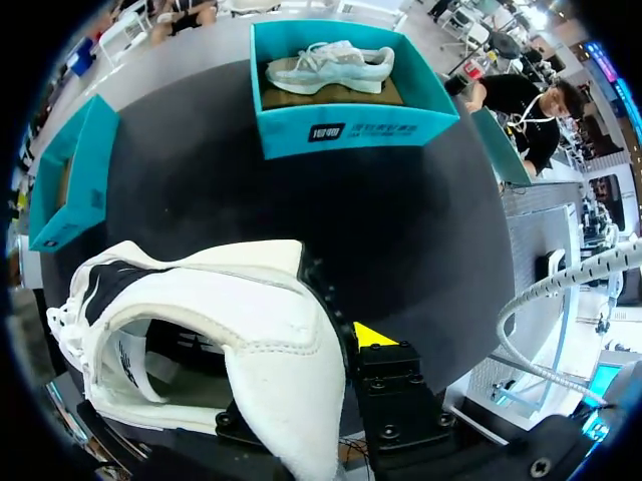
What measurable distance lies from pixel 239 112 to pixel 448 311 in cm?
64.6

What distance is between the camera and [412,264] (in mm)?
415

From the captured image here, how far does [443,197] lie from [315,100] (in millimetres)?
367

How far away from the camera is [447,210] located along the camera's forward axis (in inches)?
17.64

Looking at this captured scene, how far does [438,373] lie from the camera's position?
0.426 meters

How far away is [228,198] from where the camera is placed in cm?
33.4

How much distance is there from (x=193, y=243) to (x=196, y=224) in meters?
0.033

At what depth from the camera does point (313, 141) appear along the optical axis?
331 millimetres

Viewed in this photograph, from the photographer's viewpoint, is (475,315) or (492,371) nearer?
(475,315)

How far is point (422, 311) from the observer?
1.368 ft

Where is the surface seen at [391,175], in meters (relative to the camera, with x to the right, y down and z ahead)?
(0.117, -0.148, 0.413)

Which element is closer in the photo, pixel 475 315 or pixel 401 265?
pixel 401 265

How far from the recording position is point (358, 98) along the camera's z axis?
400mm

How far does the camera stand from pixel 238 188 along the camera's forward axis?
339mm

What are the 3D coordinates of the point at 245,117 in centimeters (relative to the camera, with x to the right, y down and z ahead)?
(-18.4, -26.3, 34.3)

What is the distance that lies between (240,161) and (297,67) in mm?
218

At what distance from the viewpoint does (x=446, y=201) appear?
1.472ft

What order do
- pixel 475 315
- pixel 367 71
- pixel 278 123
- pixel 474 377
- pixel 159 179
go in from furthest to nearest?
pixel 474 377, pixel 475 315, pixel 367 71, pixel 159 179, pixel 278 123

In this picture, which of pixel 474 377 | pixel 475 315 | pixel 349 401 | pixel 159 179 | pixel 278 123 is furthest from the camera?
pixel 474 377

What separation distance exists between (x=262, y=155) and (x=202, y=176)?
123mm

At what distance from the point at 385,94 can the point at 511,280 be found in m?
0.680

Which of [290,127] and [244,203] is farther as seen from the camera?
[244,203]

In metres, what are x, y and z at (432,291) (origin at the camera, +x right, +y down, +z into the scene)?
(0.215, 0.099, 0.426)
